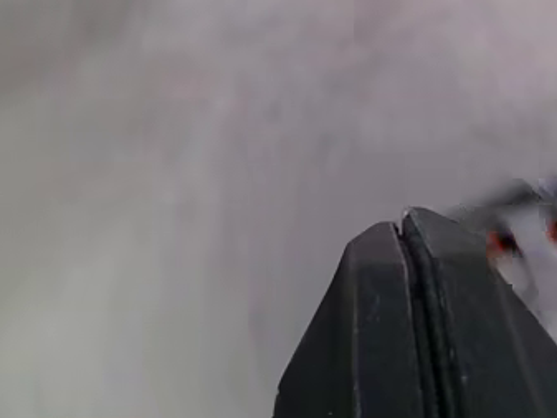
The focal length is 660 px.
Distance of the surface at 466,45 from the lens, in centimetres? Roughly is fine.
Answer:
Roughly 21 centimetres from the viewpoint.
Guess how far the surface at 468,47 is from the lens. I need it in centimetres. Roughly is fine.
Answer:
It's roughly 21 centimetres from the lens.
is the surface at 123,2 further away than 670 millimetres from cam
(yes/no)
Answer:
No
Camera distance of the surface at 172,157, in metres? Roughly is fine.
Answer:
0.22 metres, roughly.
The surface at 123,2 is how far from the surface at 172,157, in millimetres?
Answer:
Approximately 90 millimetres.
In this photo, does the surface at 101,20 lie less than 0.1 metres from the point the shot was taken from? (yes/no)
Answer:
No
